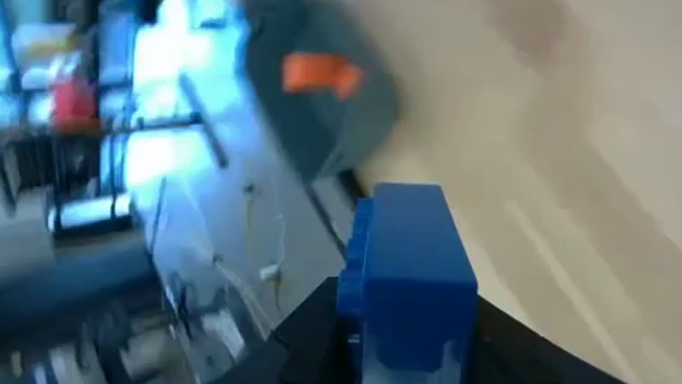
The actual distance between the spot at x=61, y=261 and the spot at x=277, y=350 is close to 319.2 centimeters.
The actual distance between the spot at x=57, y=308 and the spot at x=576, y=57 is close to 298.1 centimeters.
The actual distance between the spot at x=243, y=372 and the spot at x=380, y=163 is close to 49.2 centimeters.
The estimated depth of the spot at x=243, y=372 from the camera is 6.2 centimeters.
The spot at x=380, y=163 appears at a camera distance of 54.7 centimeters.
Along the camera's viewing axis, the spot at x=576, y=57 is 33.9 centimeters out.
